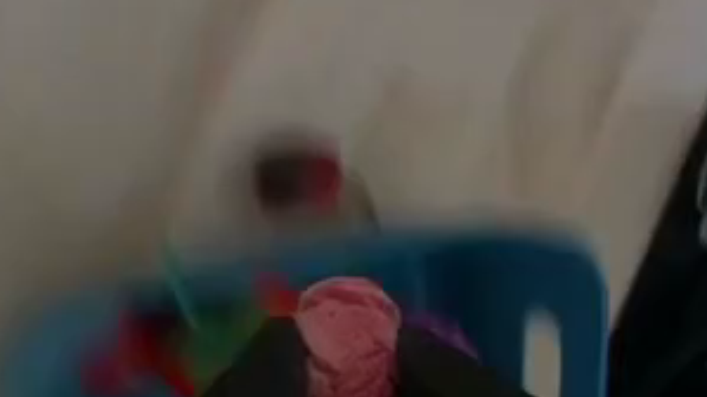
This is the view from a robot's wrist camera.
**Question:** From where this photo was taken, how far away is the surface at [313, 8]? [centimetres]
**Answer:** Depth: 21.3 cm.

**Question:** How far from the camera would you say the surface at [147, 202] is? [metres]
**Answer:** I'd say 0.193 m.

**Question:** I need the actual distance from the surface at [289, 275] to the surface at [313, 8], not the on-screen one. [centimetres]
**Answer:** roughly 7.8 cm

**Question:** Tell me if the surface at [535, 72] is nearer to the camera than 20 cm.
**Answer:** No.

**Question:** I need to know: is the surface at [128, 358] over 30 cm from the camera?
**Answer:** No.

